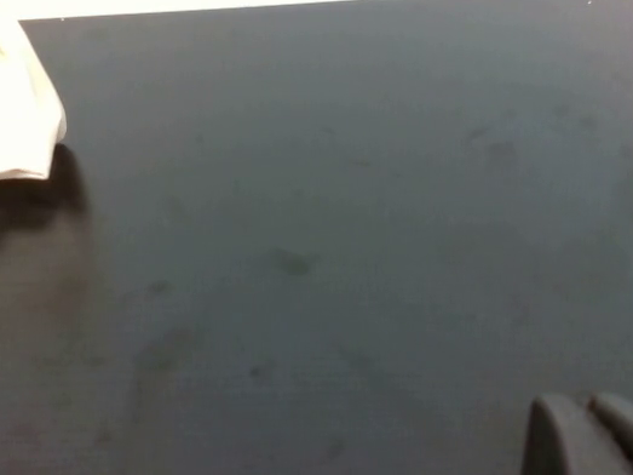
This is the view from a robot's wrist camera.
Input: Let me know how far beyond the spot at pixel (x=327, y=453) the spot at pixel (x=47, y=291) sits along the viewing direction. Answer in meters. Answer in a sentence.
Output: It's 0.045 m deeper.
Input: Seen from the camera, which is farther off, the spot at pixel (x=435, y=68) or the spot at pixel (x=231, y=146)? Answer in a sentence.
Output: The spot at pixel (x=435, y=68) is further away.
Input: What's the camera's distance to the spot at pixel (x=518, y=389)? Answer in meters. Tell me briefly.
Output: Estimated at 0.251 m.
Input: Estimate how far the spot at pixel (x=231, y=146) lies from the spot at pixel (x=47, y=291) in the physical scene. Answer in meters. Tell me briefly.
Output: 0.117 m
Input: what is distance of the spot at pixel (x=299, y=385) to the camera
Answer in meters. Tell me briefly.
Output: 0.249 m.
